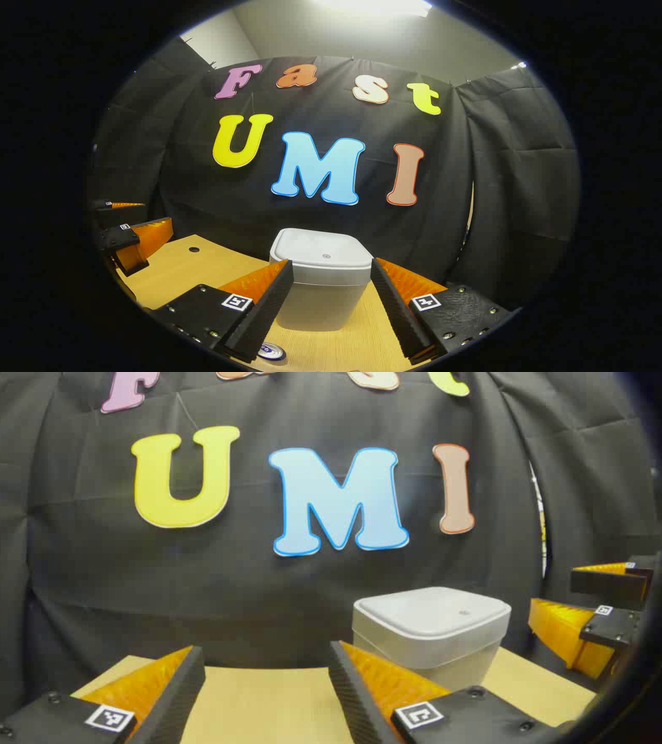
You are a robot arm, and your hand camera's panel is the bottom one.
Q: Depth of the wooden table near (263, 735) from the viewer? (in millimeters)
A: 417 millimeters
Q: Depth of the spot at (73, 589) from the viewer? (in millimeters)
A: 604 millimeters
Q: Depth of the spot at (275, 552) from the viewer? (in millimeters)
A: 759 millimeters
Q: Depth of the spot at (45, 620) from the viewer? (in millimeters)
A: 561 millimeters
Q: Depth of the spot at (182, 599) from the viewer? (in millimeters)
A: 702 millimeters
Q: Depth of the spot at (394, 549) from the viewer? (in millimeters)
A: 835 millimeters
